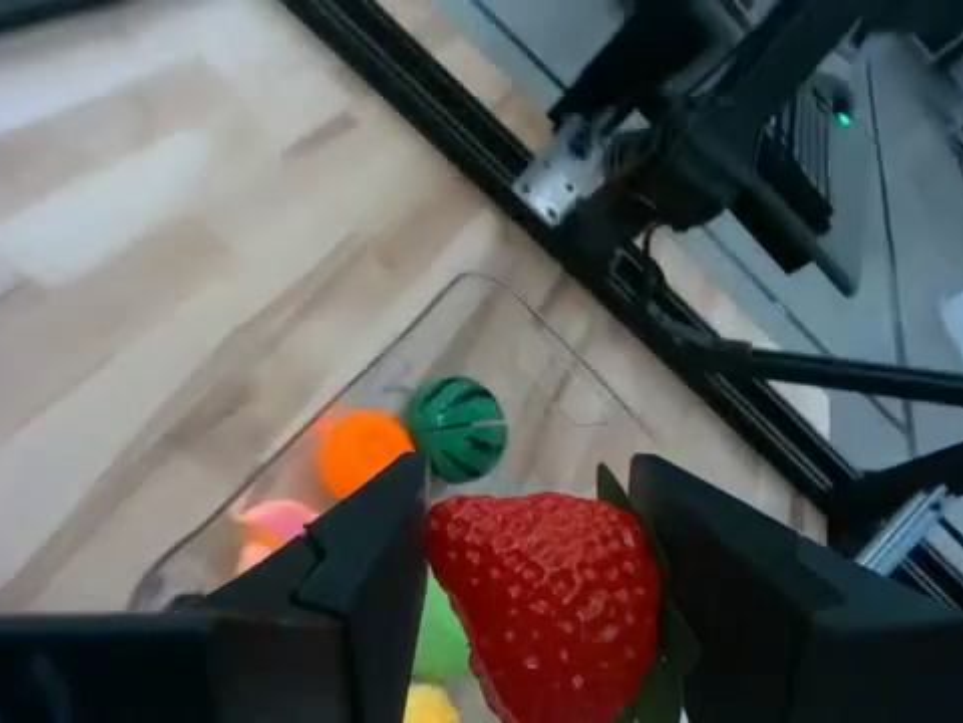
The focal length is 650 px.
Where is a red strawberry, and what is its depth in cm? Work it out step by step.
Pixel: (540, 561)
Edge pixels: (454, 607), (659, 607)
Size in pixels = 659 - 454 = 205 px
Real size ~ 2.8 cm
Distance = focal length * real size / size in pixels = 650 * 2.8 / 205 = 8.9 cm
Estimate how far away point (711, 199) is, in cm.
47.6
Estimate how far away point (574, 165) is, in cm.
56.9
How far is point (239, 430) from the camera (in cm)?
34.2
